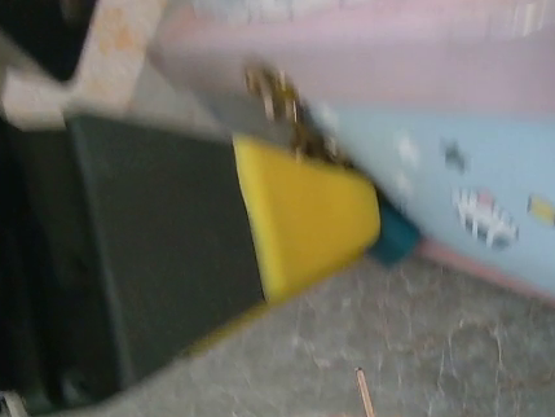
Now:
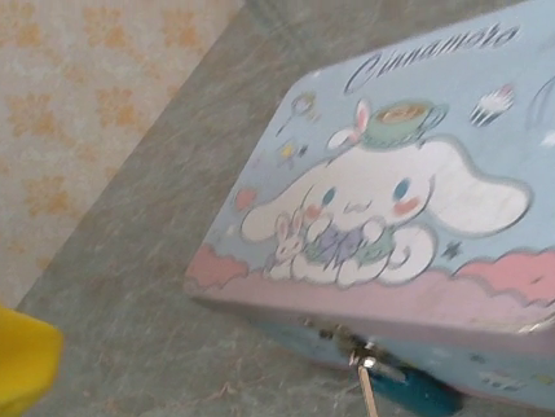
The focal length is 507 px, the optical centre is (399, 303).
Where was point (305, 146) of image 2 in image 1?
out of view
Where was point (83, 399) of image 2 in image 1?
hidden
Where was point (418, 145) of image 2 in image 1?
out of view
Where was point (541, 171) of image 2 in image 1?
out of view
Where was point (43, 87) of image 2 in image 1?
hidden
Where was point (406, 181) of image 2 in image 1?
out of view
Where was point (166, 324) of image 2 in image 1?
hidden
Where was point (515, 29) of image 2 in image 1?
out of view
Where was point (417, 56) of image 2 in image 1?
out of view
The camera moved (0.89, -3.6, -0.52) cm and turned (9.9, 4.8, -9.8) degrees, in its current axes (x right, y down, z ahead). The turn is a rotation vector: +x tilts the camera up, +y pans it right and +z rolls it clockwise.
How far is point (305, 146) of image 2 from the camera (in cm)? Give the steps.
Match in image 1: out of view, so can't triangulate
Depth ≈ 21.7 cm
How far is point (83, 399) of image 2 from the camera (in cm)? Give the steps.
Match in image 1: hidden, so can't triangulate
Depth ≈ 37.9 cm
